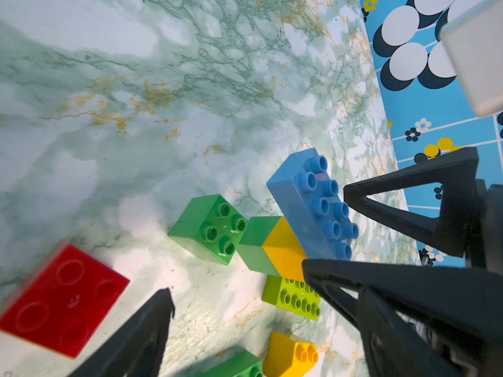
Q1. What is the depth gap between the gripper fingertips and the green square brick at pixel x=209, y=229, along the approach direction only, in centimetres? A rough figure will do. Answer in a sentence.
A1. The gripper's remaining advance to be level with the green square brick at pixel x=209, y=229 is 5 cm.

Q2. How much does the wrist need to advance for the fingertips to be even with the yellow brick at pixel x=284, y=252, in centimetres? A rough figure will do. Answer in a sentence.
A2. The remaining forward travel before the fingers are even with the yellow brick at pixel x=284, y=252 is 5 cm.

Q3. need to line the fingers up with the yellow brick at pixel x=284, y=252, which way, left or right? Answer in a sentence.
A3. The yellow brick at pixel x=284, y=252 is positioned to the gripper's right.

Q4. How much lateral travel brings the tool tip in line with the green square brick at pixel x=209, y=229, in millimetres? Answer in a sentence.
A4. The arm's lateral step to align the jaws with the green square brick at pixel x=209, y=229 is 31 mm left.

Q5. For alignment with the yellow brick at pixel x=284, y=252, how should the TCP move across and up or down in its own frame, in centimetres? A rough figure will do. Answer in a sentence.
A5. In gripper coordinates, pointing the fingers straight at the yellow brick at pixel x=284, y=252 calls for a shift of 2 cm right and 3 cm down.

